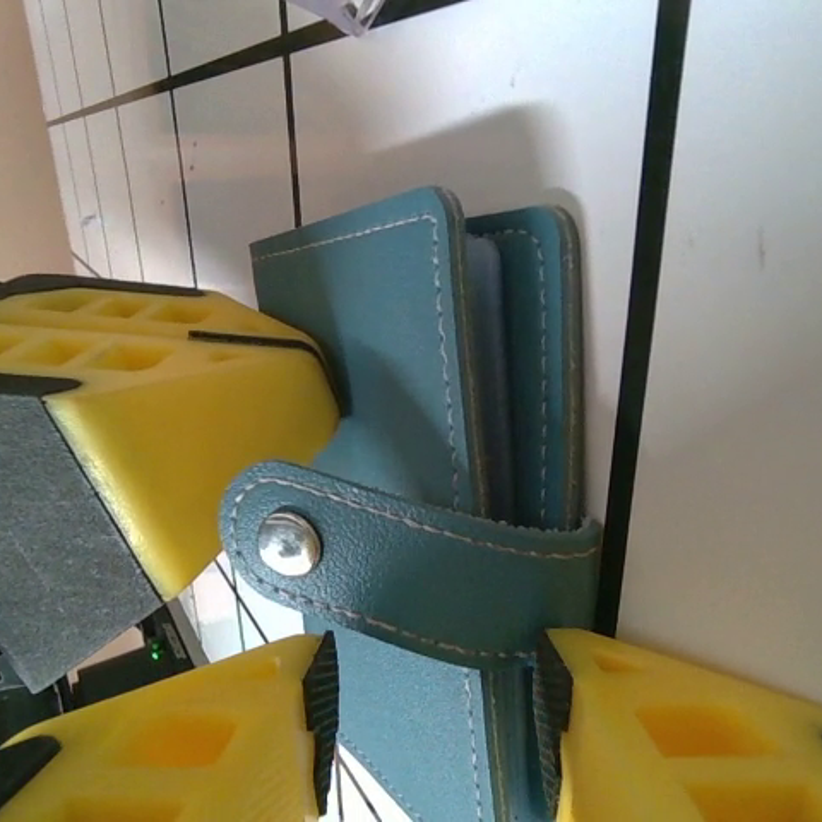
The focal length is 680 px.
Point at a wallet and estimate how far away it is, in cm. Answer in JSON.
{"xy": [428, 702], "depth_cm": 10.5}
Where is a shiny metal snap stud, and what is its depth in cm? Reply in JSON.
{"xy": [288, 538], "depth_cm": 9.0}
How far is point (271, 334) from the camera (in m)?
0.115
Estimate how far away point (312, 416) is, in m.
0.110
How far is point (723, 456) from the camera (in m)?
0.072
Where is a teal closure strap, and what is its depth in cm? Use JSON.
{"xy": [463, 589], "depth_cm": 8.7}
